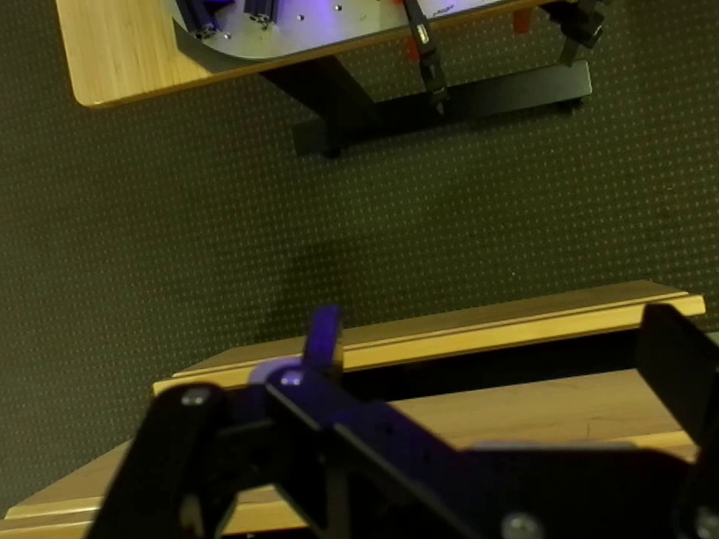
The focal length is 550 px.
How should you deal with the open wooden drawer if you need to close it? push its front gently, keeping fingers clear
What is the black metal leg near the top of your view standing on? the dotted carpet
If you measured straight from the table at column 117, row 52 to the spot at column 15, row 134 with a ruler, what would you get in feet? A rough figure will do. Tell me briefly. roughly 4 feet
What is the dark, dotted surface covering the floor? carpet
